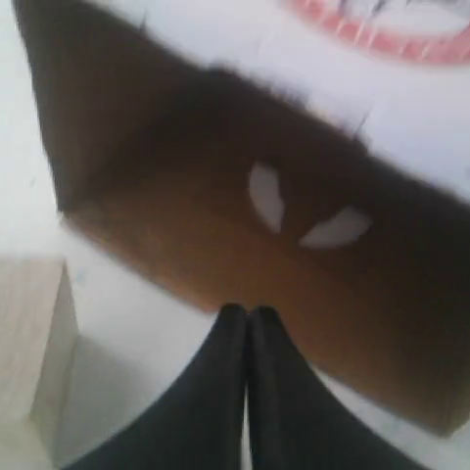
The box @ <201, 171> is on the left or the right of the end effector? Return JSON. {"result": "left"}
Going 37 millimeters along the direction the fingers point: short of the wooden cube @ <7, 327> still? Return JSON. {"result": true}
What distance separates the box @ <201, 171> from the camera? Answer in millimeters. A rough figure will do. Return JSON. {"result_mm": 318}
